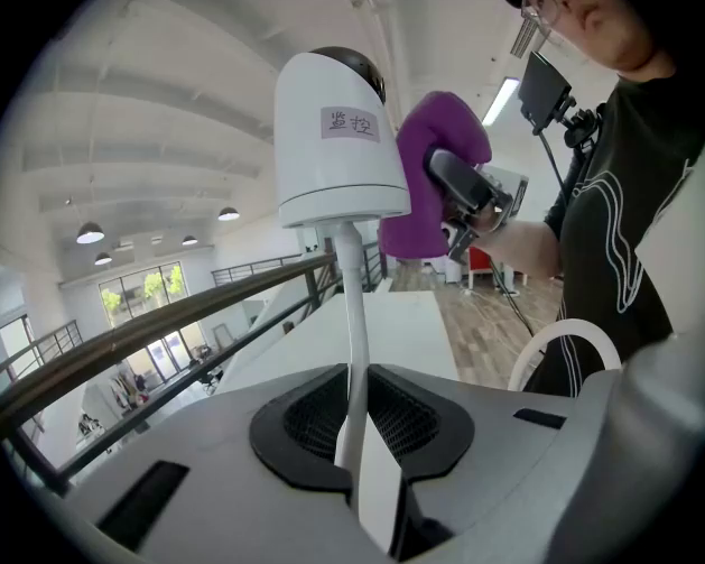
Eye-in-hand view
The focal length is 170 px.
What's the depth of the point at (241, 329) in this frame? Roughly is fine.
From the viewpoint of this photo, the point at (241, 329) is 6.5 metres away.
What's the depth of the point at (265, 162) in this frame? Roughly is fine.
From the viewpoint of this photo, the point at (265, 162) is 3.9 metres away.
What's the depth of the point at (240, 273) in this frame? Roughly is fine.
From the viewpoint of this photo, the point at (240, 273) is 6.1 metres away.
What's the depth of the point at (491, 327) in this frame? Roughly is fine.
From the viewpoint of this photo, the point at (491, 327) is 1.8 metres away.
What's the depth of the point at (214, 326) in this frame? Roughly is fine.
From the viewpoint of this photo, the point at (214, 326) is 6.1 metres away.
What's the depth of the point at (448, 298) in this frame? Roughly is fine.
From the viewpoint of this photo, the point at (448, 298) is 2.9 metres away.
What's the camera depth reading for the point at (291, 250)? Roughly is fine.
Seen from the camera, the point at (291, 250) lies at a depth of 5.2 metres.
